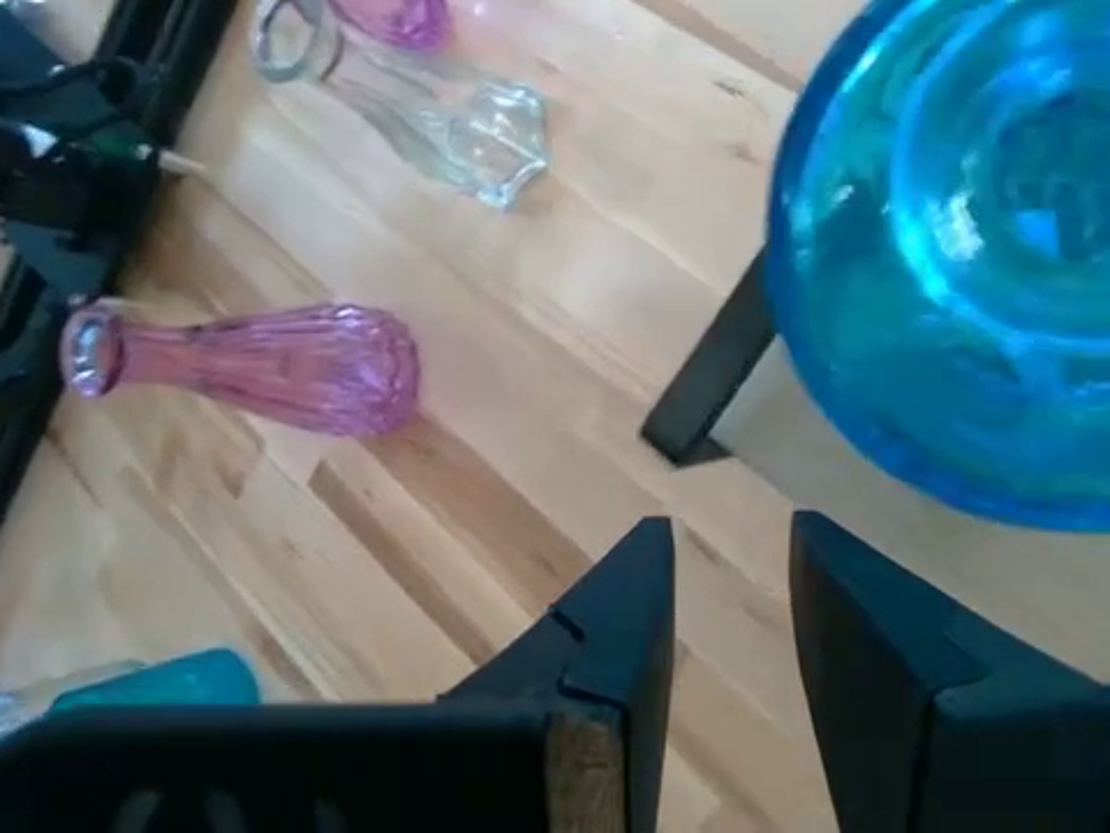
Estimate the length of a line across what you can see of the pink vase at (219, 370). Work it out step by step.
Physical size ≈ 14.9 cm
Opposite edges: (63, 370), (417, 370)
Size in the image = 417 - 63 = 354 px
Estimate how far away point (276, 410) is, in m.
0.347
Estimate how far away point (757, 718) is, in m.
0.324
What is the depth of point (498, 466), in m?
0.377
